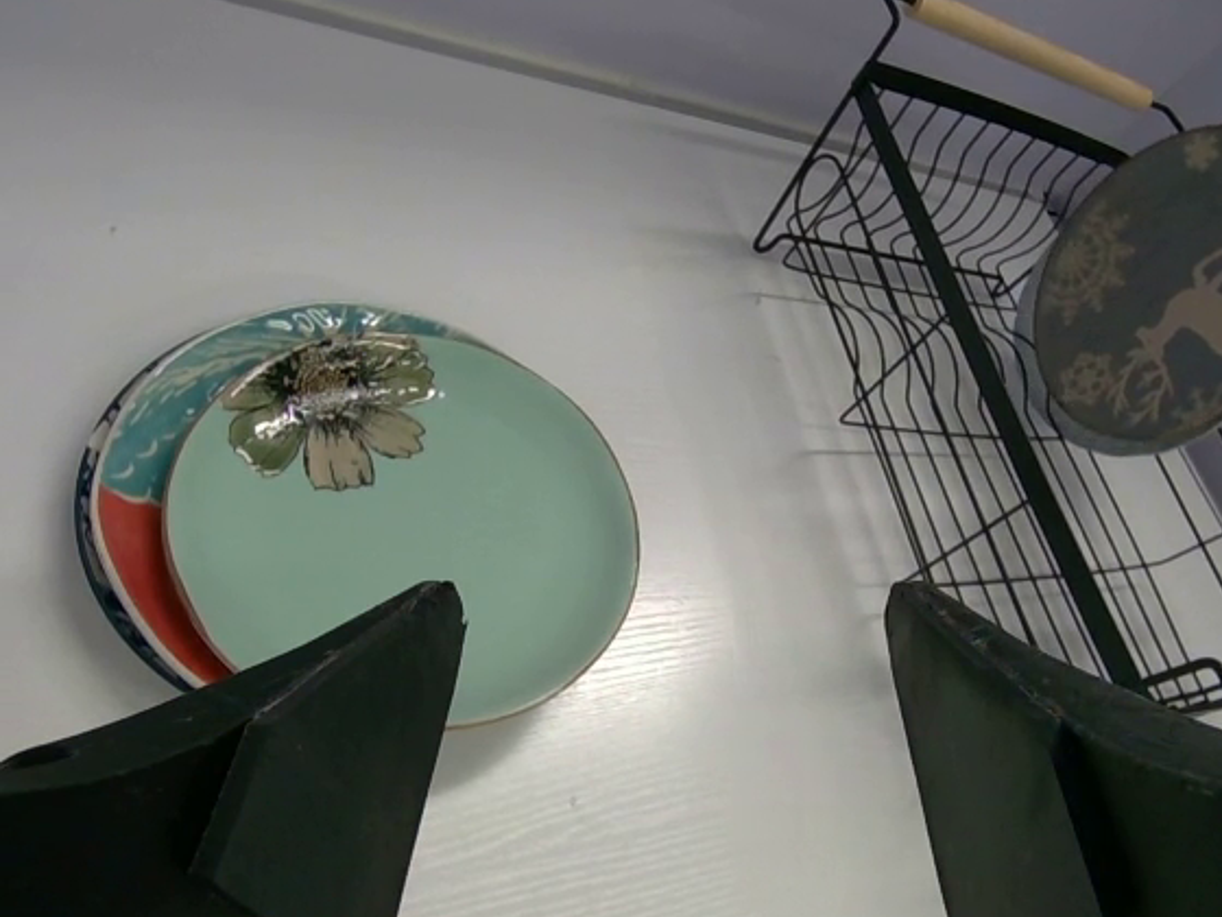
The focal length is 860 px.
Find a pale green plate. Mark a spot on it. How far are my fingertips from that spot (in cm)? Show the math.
Where the fingertips would meet: at (670, 596), depth ~ 14.9 cm
Pale green plate: at (404, 546), depth ~ 36.3 cm
Forward = object depth - fingertip depth = 36.3 - 14.9 = 21.4 cm
Right of the fingertips ~ -12.2 cm
Down from the fingertips ~ 0.2 cm
Straight-line distance = sqrt(forward**2 + right**2 + down**2) = sqrt(21.4**2 + (-12.2)**2 + 0.2**2) = 24.6 cm
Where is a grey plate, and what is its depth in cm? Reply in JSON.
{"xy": [1179, 284], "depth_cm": 55.8}
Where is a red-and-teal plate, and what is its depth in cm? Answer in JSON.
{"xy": [149, 601], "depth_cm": 30.3}
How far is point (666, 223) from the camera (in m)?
0.599
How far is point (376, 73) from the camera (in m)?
0.532
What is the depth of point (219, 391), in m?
0.351
